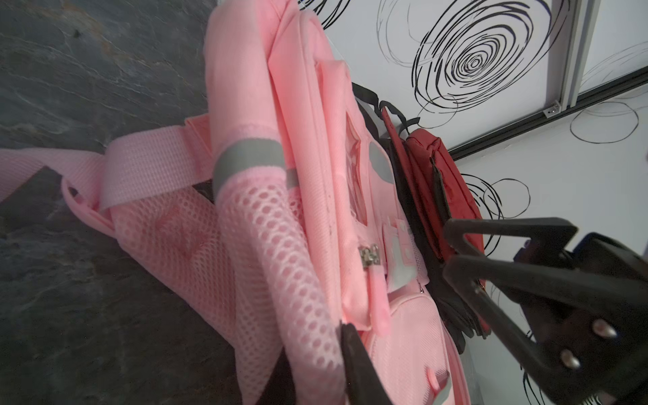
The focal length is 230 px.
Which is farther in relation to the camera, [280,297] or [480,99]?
[480,99]

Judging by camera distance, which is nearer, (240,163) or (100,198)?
(240,163)

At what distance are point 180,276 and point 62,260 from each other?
4.9 cm

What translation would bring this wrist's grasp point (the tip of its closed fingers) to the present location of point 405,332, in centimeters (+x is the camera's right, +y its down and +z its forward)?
(7.6, 5.9, 11.0)

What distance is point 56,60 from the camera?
0.403 ft

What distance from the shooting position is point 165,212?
0.107 meters

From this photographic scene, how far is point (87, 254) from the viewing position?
0.110 meters

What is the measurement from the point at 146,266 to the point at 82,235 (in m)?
0.033

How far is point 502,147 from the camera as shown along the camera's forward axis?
0.761 m

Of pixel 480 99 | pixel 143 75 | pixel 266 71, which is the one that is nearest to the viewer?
pixel 266 71

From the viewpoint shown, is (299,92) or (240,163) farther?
(299,92)

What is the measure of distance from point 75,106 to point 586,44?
83.4cm

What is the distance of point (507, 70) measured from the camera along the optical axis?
576mm

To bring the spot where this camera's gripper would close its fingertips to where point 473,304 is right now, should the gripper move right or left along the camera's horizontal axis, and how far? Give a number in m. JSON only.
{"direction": "right", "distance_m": 0.092}

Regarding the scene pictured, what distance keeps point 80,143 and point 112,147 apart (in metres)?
0.038

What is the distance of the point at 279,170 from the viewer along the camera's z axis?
74 mm

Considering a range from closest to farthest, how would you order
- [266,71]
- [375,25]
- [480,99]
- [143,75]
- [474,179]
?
[266,71]
[143,75]
[375,25]
[480,99]
[474,179]

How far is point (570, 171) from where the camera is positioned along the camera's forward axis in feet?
2.083

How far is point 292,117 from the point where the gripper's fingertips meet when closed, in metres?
0.086

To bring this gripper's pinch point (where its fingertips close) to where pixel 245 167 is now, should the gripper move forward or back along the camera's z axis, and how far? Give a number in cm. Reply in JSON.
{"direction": "back", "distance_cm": 2.7}

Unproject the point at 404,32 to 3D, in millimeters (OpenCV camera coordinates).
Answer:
(176, -342, 479)

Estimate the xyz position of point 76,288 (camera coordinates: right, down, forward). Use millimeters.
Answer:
(-114, 36, 104)

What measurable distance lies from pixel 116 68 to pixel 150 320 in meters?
0.148

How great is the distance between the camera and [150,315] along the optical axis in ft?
0.400

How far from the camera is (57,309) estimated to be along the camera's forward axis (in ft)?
0.321

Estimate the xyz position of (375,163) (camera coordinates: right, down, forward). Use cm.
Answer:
(5.4, -3.9, 23.0)
